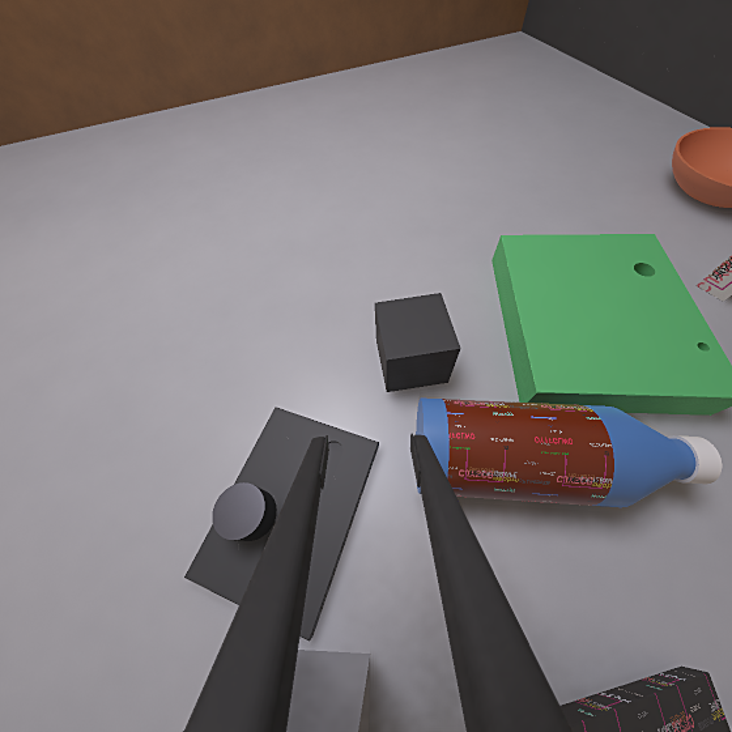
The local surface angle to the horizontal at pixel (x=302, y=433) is 0 degrees.
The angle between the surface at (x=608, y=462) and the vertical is 66 degrees.
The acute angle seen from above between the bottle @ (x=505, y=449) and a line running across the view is 4 degrees.
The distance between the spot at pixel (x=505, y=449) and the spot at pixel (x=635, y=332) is 0.172 m.
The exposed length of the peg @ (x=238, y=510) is 0.026 m.
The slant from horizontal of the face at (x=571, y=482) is 49 degrees.
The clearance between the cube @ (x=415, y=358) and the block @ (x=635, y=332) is 0.058 m.
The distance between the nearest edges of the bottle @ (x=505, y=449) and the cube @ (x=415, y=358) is 0.027 m.
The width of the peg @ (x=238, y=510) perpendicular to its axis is 0.034 m.
